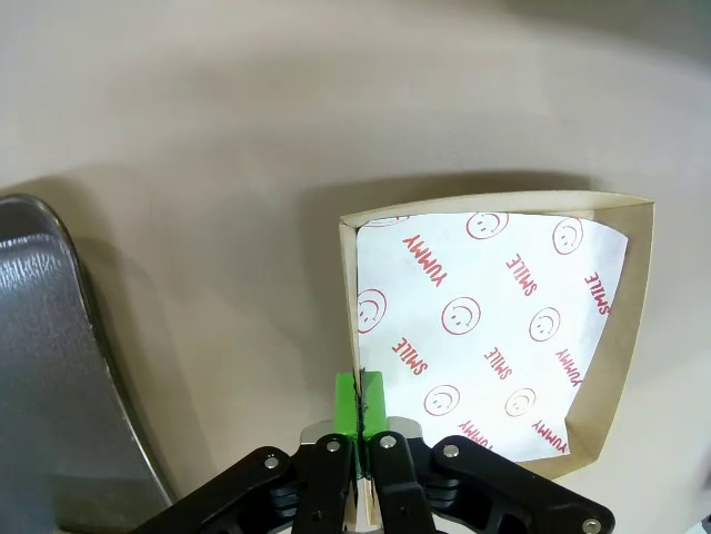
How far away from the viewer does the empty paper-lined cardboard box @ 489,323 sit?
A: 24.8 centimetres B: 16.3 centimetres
B: 16.3 centimetres

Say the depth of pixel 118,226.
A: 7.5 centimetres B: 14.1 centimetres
B: 14.1 centimetres

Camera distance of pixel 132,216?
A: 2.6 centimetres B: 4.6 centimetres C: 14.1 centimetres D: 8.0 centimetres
C: 14.1 centimetres

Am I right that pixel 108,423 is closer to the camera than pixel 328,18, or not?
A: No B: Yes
A: No

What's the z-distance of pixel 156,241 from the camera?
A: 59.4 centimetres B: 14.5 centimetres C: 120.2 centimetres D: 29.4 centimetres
B: 14.5 centimetres

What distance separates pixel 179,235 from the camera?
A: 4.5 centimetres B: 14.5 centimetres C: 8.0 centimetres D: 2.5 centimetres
B: 14.5 centimetres

